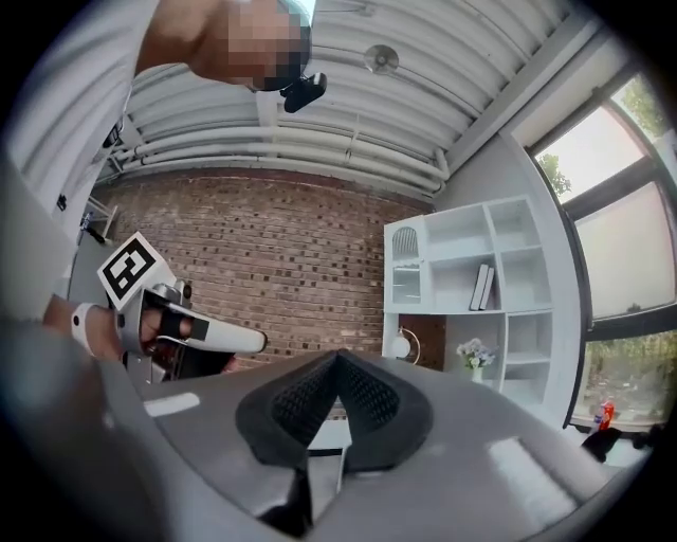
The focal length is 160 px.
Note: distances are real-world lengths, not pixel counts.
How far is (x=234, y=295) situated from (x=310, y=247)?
71.1 cm

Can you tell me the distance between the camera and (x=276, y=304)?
113.6 centimetres

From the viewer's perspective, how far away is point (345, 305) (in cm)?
123.7

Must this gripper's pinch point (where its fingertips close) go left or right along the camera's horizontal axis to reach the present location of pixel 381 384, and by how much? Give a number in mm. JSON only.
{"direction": "right", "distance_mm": 27}

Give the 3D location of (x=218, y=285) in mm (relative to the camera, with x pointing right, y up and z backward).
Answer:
(-935, -115, -1072)

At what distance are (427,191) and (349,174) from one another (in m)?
0.885

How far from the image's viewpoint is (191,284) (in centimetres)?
102.1

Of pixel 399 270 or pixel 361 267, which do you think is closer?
pixel 399 270

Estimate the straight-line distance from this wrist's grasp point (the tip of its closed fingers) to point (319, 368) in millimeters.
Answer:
22

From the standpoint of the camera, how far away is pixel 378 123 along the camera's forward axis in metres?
1.208

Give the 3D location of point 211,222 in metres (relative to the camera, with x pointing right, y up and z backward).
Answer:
(-1.126, 0.421, -1.162)

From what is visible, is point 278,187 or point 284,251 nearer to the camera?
point 284,251

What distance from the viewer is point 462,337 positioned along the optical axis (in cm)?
116.2

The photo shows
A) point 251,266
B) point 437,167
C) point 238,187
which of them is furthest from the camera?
point 437,167

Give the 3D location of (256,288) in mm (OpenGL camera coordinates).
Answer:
(-622, -136, -1130)

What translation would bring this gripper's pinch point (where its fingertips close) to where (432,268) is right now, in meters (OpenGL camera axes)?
(0.635, 0.067, -0.880)

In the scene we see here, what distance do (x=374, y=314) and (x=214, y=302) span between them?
1.280m

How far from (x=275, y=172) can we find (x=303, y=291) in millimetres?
1232

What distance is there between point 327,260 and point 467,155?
172.6 cm

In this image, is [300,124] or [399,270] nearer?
[399,270]

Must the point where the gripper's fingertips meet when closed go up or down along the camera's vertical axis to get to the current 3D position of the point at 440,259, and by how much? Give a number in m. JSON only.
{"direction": "up", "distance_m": 0.117}

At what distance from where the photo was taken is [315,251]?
1291 mm

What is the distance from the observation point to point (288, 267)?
1216mm

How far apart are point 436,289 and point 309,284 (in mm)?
950

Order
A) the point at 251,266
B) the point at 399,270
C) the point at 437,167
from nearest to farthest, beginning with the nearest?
1. the point at 399,270
2. the point at 251,266
3. the point at 437,167

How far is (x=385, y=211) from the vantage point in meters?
1.541

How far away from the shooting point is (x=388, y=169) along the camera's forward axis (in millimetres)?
1311
